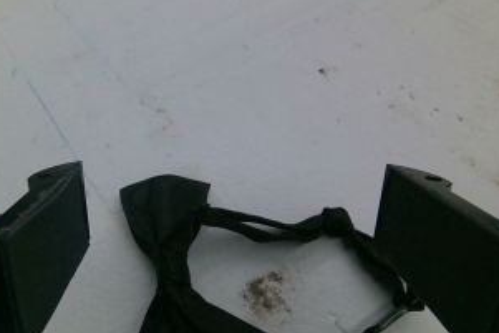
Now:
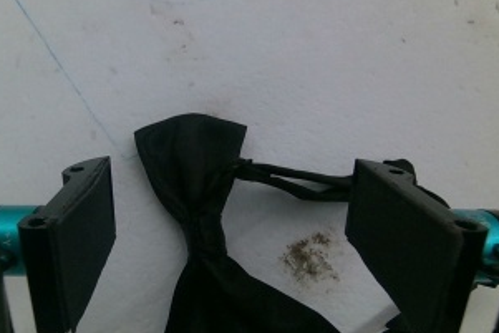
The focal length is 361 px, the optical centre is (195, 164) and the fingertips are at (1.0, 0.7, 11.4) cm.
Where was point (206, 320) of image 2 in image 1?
out of view
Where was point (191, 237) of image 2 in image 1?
[159, 269]
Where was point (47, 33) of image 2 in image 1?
[59, 120]
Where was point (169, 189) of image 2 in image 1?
[144, 232]
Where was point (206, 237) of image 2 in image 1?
[172, 267]
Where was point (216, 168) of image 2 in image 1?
[183, 213]
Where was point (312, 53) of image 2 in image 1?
[266, 131]
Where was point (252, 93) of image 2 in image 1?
[217, 161]
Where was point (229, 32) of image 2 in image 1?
[200, 117]
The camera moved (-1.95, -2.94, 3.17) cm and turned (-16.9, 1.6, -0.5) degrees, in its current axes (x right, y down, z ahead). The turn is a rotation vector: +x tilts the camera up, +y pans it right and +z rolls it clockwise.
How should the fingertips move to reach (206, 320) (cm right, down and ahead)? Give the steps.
Match in image 1: out of view, so can't triangulate
Depth by eye ≈ 13.2 cm
Right of the camera = (x - centre x) * depth / focal length = (206 - 195) * 13.2 / 361 = 0.4 cm
Down from the camera = (y - centre y) * depth / focal length = (320 - 164) * 13.2 / 361 = 5.7 cm
Offset = (right, down, depth) - fingertips = (0.4, 5.7, 13.2) - (1.0, 0.7, 11.4) = (-0.6, 5.0, 1.8) cm
Would the fingertips close on that exact spot? no
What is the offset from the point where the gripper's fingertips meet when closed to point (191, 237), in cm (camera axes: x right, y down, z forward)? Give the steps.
Match in image 1: (159, 269)
Lens distortion: small
Corrected for the turn = (159, 269) rotated by (16.9, -1.6, 0.5) degrees = (150, 159)
Disparity in y = 159 - 237 = -78 px
Pixels from centre = 159 - 164 = -5 px
Depth = (focal length * move down - pixels from centre * move ahead) / disparity = (361 * (-2.94) - (-5) * 3.17) / (-78) = (-1061.34 - (-15.85)) / (-78) = -1045.49 / (-78) = 13.4 cm
Right of the camera = (x - centre x) * depth / focal length = (191 - 195) * 13.4 / 361 = -0.1 cm
Down from the camera = (y - centre y) * depth / focal length = (237 - 164) * 13.4 / 361 = 2.7 cm
Offset = (right, down, depth) - fingertips = (-0.1, 2.7, 13.4) - (1.0, 0.7, 11.4) = (-1.1, 2.0, 2.0) cm
Would the fingertips close on that exact spot? no
